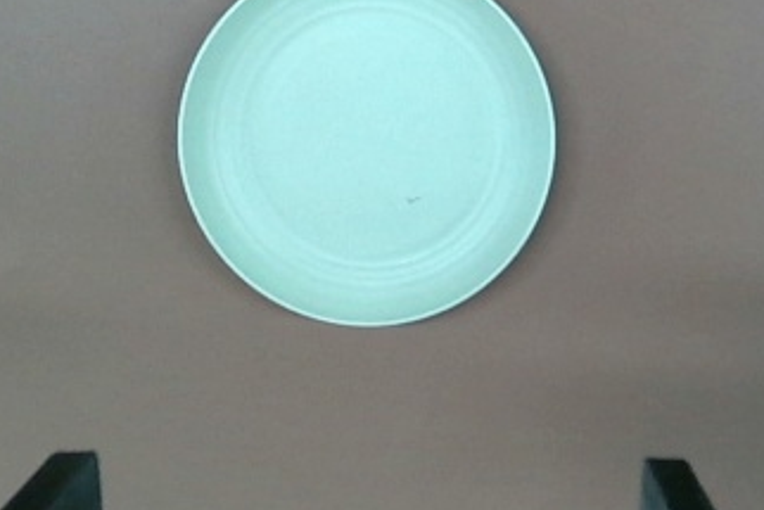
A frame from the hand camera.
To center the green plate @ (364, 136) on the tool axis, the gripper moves 3cm to the left and 2cm up.
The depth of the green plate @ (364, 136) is 57cm.
